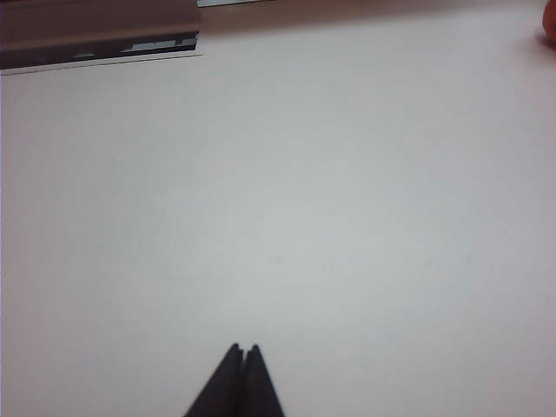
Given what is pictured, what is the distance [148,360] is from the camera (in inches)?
10.83

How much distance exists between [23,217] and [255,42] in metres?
0.372

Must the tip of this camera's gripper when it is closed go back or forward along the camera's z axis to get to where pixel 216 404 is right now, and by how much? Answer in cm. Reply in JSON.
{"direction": "back", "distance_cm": 1.8}

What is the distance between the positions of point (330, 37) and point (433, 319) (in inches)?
16.60

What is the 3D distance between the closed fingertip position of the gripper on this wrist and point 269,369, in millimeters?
183

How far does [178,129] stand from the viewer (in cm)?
44.7

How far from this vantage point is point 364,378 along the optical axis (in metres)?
0.255

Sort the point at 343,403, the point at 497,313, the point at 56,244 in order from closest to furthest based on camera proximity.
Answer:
the point at 343,403 → the point at 497,313 → the point at 56,244

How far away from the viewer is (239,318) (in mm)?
290

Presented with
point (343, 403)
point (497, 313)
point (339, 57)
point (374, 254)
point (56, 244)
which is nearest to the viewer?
point (343, 403)

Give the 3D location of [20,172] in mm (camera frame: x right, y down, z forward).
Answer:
(-278, -37, 420)

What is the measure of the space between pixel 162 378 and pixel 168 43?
48.3 centimetres

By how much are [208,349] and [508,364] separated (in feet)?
0.647

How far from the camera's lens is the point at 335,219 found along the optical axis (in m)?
0.343

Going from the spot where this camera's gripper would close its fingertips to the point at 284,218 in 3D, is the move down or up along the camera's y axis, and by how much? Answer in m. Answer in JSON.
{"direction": "up", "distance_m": 0.027}

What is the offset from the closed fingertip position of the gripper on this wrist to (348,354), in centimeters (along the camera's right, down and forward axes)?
(5.3, 6.2, 17.0)

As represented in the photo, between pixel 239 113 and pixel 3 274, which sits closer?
pixel 3 274

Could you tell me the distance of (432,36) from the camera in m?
0.537

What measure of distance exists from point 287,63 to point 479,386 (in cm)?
42.2

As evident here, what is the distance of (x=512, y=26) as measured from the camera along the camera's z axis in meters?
0.538

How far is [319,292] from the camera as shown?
0.298m

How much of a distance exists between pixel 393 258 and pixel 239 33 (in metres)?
0.432

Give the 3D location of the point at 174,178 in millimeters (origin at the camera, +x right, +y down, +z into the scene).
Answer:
(-108, -29, 394)

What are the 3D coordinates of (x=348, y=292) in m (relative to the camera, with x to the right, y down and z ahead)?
(0.049, 0.064, 0.296)

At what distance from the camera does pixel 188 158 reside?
0.412 meters

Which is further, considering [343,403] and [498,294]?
[498,294]

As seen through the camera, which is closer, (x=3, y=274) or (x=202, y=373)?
(x=202, y=373)
